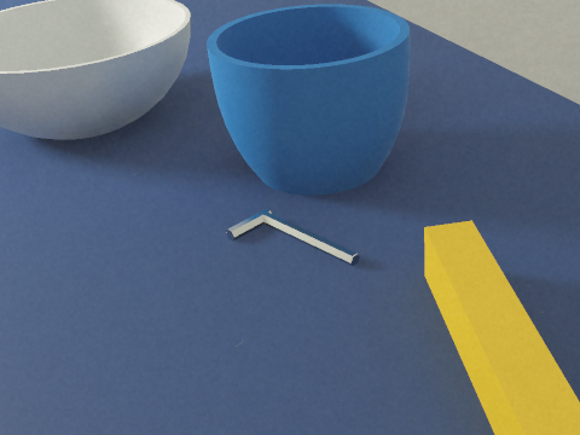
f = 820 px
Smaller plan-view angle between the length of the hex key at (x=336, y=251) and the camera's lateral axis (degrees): 47
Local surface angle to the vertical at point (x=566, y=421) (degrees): 90
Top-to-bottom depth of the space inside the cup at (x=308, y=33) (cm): 7
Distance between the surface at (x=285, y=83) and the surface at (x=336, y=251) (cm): 8
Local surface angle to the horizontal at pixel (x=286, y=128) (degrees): 84
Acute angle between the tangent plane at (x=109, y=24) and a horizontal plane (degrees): 70
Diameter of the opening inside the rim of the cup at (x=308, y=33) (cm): 9
